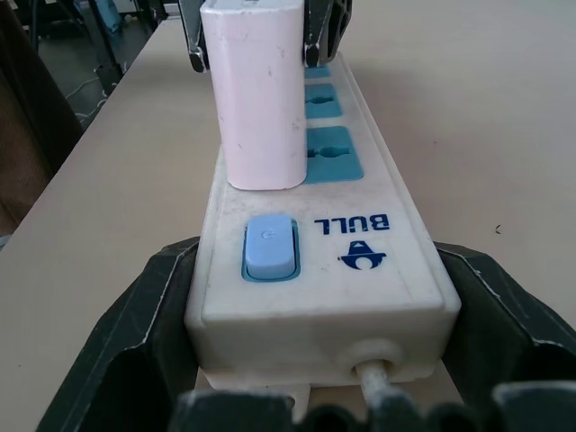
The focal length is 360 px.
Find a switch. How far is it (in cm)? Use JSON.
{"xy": [268, 254], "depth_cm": 7.5}
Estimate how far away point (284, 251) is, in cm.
7.5
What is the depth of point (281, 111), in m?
0.08
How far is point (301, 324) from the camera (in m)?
0.07
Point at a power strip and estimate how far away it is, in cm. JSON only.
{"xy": [371, 294], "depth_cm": 7.0}
